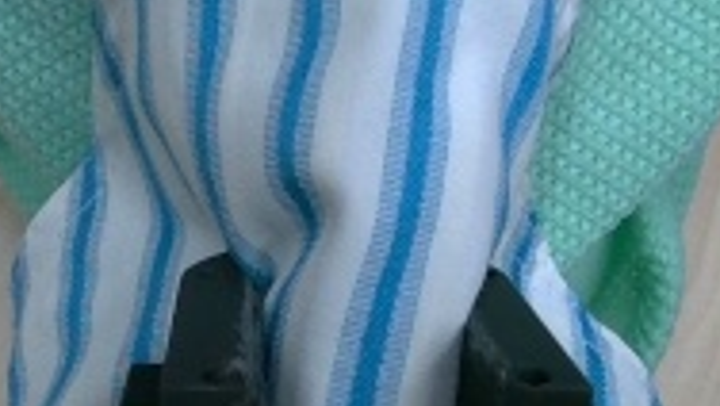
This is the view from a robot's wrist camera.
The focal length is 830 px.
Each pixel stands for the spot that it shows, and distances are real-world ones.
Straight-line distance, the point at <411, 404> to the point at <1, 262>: 130 millimeters.
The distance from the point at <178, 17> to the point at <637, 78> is 60 millimeters.
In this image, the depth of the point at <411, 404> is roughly 85 millimeters.
